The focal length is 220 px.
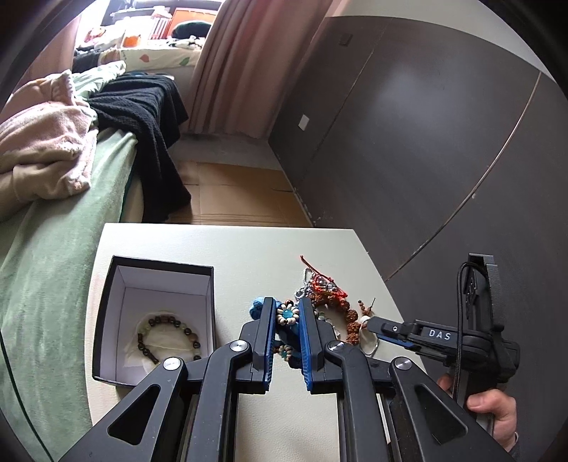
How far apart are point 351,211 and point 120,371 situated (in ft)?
2.911

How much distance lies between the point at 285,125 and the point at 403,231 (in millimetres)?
1121

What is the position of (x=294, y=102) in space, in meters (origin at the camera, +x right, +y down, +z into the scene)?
(0.055, -0.967, 1.237)

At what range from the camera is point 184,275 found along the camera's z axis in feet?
0.619

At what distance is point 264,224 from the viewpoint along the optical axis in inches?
39.01

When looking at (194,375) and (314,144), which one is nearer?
(194,375)

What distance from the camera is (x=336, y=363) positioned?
71mm

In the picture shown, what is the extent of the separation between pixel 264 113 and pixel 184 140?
58.4 cm

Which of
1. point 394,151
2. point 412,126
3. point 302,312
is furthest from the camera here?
point 394,151

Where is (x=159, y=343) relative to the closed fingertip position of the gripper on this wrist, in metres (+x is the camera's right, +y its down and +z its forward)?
(-0.122, 0.058, 0.040)

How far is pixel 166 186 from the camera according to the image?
665 millimetres

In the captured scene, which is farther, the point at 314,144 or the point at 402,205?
the point at 314,144

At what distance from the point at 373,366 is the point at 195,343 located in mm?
177

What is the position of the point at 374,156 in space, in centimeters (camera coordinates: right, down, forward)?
(34.1, -34.9, 74.0)

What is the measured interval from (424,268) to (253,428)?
63.8cm

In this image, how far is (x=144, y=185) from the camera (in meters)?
0.561

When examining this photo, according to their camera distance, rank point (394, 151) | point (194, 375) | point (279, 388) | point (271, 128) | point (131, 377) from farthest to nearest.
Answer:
point (271, 128) → point (394, 151) → point (279, 388) → point (131, 377) → point (194, 375)

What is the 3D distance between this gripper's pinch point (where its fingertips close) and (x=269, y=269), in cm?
15.9

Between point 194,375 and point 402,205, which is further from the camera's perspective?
point 402,205

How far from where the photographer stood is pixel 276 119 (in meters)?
1.436

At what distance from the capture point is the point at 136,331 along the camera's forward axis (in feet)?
0.546

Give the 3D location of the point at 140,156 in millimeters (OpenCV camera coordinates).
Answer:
(-407, -254, 472)

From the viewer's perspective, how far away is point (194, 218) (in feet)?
2.819

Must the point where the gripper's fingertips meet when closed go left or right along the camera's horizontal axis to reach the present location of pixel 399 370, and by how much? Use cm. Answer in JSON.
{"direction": "right", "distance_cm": 4.0}

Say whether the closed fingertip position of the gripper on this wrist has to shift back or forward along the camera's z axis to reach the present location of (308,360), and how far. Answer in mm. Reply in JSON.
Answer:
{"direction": "back", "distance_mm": 58}

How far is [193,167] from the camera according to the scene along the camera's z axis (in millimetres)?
1087

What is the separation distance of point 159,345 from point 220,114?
1.495m
